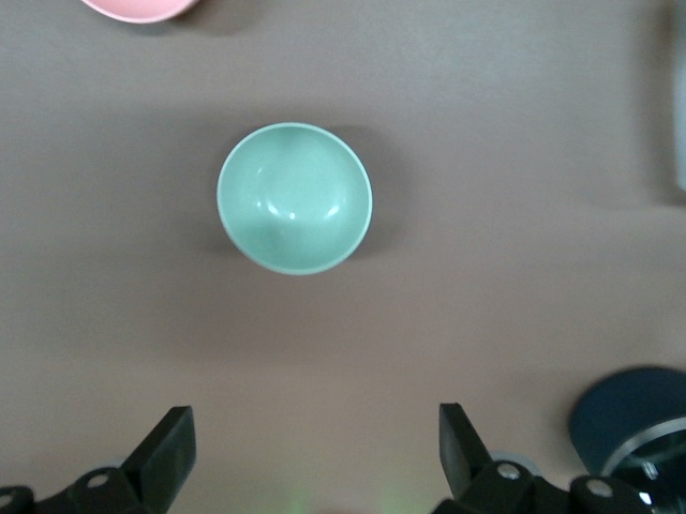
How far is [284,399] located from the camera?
515mm

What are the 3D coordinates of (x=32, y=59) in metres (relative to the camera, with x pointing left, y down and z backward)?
(0.287, -0.183, -0.378)

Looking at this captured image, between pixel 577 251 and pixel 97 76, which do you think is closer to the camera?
pixel 97 76

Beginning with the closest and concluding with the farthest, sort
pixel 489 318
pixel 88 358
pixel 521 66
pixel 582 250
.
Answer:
pixel 521 66 < pixel 582 250 < pixel 489 318 < pixel 88 358

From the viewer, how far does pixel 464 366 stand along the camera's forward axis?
19.00 inches

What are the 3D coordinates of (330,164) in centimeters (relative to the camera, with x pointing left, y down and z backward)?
(1.4, -8.6, -37.9)

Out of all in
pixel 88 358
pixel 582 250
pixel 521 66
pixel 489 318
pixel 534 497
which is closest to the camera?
pixel 534 497

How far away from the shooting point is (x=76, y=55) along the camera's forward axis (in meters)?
0.374

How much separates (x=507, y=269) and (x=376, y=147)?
0.186 meters

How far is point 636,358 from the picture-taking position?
0.466 meters

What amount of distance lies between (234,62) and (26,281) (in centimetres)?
34.8

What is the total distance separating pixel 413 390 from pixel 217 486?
32.0 centimetres

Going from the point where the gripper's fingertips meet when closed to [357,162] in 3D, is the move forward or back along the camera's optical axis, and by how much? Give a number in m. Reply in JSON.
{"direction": "forward", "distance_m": 0.192}

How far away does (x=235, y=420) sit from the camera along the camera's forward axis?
1.746 feet

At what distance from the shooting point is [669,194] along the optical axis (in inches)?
15.48

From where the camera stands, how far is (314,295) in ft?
1.501

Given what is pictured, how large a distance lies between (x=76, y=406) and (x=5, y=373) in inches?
3.69

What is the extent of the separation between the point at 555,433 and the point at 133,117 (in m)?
0.597

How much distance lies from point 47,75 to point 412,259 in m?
0.390

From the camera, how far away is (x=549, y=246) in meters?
0.420

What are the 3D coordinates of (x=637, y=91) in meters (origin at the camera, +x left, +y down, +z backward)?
(-0.256, -0.147, -0.361)

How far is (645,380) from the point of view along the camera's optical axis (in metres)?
0.451

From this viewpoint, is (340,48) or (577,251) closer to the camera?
(340,48)

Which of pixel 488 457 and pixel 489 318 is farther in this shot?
pixel 489 318

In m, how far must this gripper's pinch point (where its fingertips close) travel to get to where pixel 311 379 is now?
0.350

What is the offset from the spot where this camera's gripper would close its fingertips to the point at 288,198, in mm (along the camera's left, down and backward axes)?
(44, -118, -238)

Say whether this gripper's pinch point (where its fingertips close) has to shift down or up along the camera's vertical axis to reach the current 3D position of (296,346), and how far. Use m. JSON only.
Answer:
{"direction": "down", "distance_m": 0.043}
